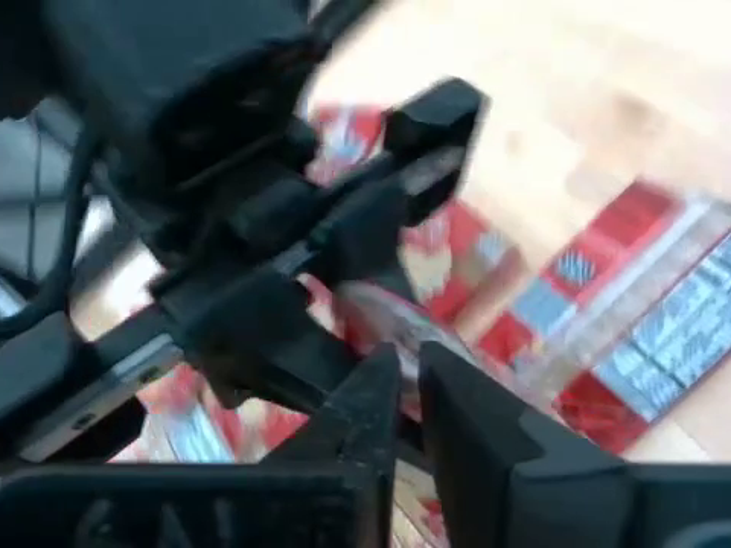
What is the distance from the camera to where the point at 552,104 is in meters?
0.38

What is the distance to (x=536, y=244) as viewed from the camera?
337mm

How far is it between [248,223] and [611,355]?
8.66 inches

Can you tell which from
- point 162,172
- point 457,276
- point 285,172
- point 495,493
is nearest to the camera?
point 495,493

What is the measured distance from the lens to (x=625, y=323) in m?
0.27

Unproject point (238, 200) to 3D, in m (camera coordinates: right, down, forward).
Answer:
(-0.037, -0.021, 0.143)

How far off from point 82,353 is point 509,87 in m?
0.39

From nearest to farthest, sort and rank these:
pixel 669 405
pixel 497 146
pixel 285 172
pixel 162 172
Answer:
pixel 162 172 < pixel 285 172 < pixel 669 405 < pixel 497 146

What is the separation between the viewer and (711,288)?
256mm

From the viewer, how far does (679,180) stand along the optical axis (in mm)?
304

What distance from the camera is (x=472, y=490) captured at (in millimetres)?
73

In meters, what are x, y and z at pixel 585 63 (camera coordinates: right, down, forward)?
(0.171, -0.164, 0.384)

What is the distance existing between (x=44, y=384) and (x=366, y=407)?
3.44 inches

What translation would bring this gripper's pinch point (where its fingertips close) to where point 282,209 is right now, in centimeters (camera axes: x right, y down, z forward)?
(-3.3, -3.8, 3.4)

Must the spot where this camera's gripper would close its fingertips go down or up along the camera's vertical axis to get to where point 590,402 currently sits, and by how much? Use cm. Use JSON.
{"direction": "down", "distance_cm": 5.0}

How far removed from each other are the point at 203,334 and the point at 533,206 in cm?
28.7

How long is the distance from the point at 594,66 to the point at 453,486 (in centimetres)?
38.8

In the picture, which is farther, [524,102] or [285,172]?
[524,102]

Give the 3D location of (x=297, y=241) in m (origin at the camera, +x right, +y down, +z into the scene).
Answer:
(-0.021, -0.010, 0.152)

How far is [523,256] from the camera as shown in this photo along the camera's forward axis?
33.9cm

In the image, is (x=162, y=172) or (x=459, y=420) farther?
(x=162, y=172)

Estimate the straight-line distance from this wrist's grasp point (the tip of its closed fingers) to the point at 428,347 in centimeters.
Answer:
1.0

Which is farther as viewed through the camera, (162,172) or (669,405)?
(669,405)

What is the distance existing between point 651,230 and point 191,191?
0.26 m

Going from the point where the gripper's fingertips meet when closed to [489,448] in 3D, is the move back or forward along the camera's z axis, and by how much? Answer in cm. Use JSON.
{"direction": "back", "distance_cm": 4.4}

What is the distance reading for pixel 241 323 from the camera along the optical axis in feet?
0.41

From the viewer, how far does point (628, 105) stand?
13.65 inches
